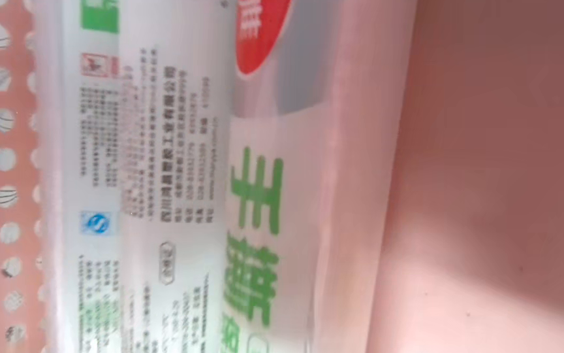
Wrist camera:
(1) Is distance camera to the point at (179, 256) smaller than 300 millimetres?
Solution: yes
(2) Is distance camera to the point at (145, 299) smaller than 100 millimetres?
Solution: no
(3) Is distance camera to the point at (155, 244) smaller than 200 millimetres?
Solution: yes
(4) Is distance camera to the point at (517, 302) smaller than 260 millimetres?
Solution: yes
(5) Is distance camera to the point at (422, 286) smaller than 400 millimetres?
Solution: yes
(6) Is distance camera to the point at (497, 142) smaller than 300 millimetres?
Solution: yes
